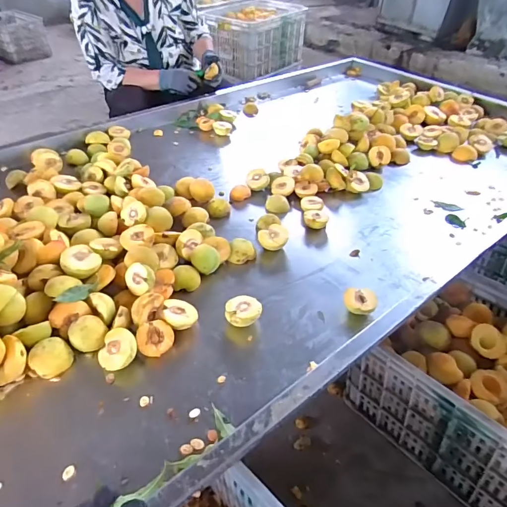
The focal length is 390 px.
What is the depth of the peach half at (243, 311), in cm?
67.0
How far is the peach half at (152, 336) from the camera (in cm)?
63.1
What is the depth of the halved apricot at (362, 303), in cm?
69.4
